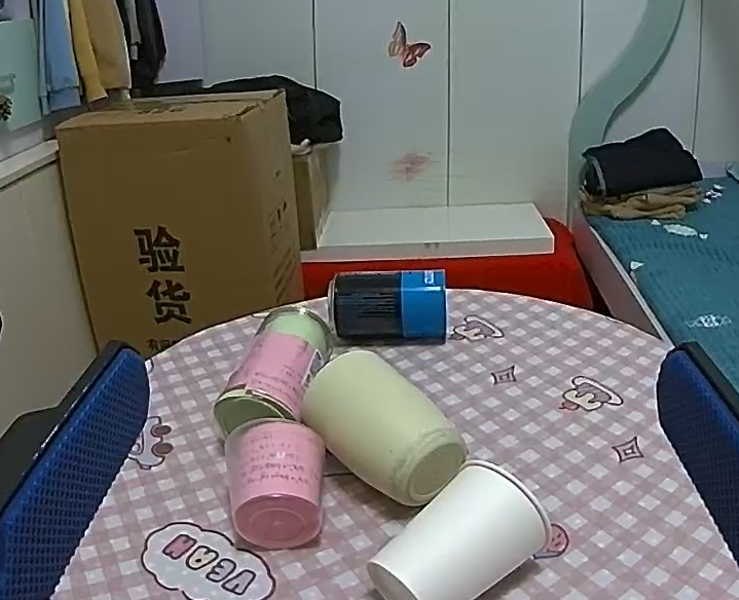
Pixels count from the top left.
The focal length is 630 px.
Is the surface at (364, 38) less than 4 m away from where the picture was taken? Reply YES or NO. YES
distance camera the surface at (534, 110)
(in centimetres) 177 cm
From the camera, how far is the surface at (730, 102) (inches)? 67 in
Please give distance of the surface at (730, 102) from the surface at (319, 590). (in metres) 1.92 m
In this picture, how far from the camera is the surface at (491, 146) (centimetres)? 183 cm
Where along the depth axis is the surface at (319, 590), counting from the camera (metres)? 0.36 m
